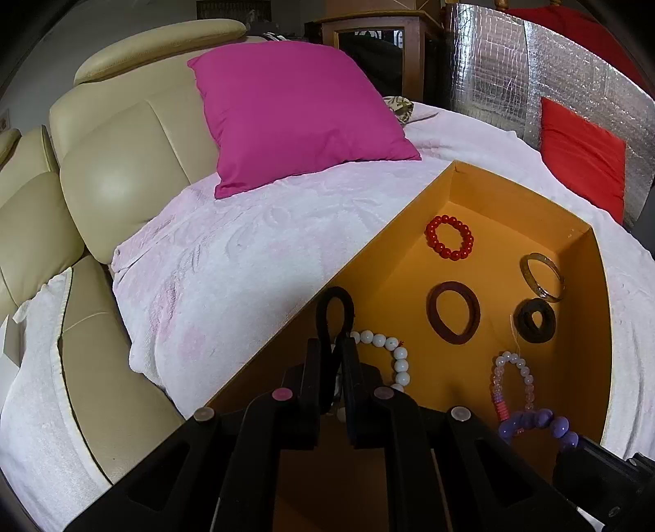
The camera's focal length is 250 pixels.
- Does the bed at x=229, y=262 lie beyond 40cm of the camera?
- no
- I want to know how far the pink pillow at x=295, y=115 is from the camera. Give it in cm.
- 33.6cm
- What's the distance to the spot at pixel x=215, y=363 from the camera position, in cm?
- 18.8cm
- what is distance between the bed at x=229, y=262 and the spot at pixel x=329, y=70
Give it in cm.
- 42.3cm
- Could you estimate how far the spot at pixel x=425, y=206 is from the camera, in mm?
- 218mm
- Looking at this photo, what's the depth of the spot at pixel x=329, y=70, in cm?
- 36.5cm
